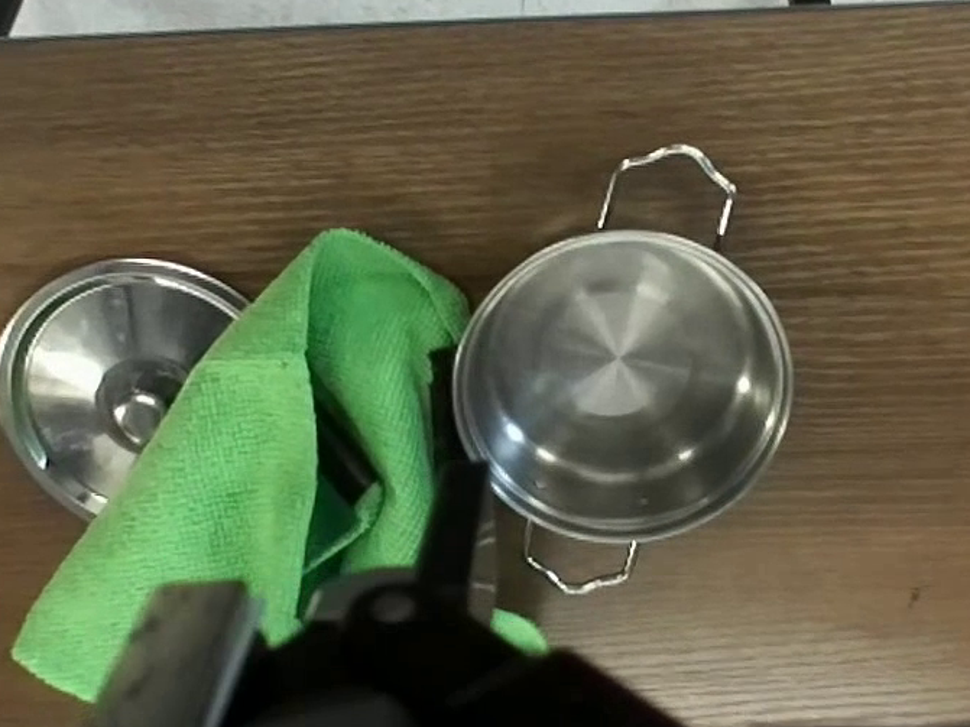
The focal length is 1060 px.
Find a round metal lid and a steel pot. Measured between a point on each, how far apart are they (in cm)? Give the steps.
Round metal lid: pixel (101, 380), depth: about 33.5 cm
Steel pot: pixel (622, 385), depth: about 33.1 cm
Difference in the image plane: about 16.4 cm
Depth difference = 33.5 - 33.1 = 0.4 cm
Total distance = sqrt(difference in the image plane^2 + depth difference^2) = sqrt(16.4^2 + 0.4^2) = 16.4 cm
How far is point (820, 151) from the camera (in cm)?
31.3
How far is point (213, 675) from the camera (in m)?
0.100
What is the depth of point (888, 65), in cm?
30.4
